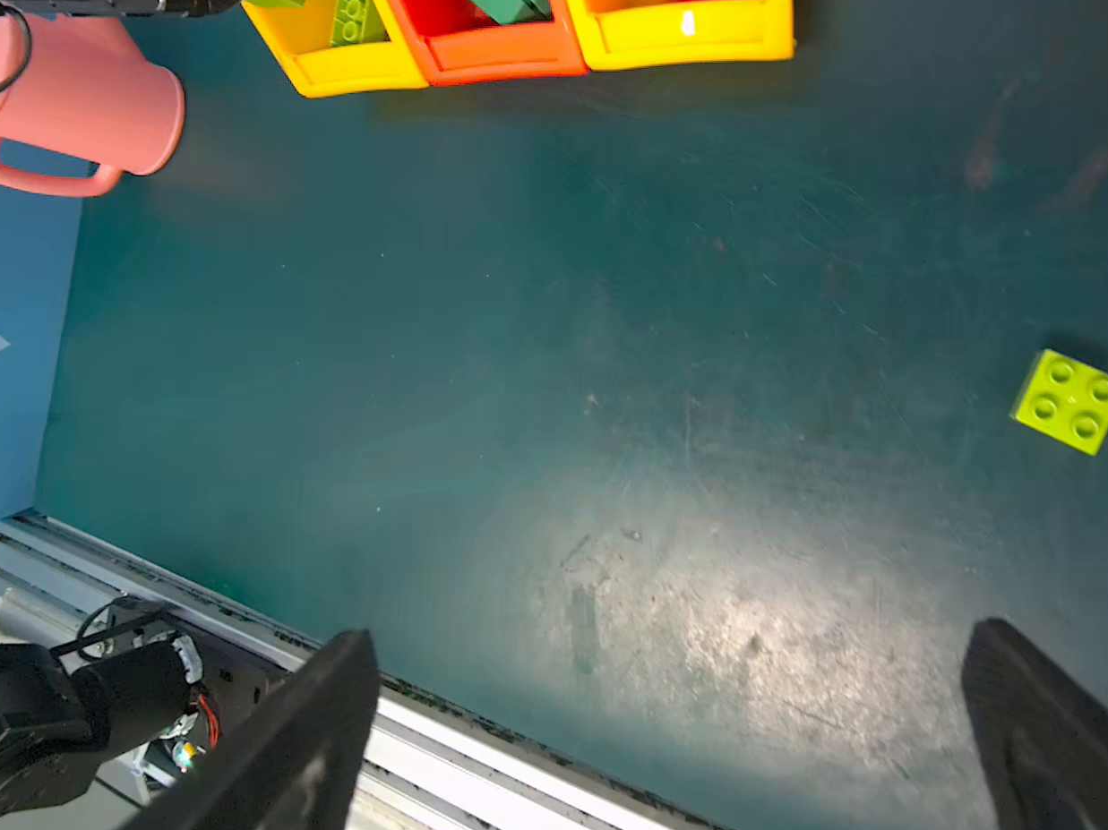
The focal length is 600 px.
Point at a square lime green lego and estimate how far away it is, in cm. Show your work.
Location: (1069, 397)
Endpoints: (1052, 437), (1085, 365)
Size in the image = √((1085 - 1052)² + (437 - 365)²) = 79 px
True size ≈ 3.2 cm
Distance from the camera = focal length × true size / size in the image = 600 × 3.2 / 79 = 24.3 cm
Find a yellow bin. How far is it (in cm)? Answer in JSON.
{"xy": [304, 42], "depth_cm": 42.5}
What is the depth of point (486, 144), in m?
0.410
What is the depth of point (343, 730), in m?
0.089
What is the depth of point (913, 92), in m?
0.313
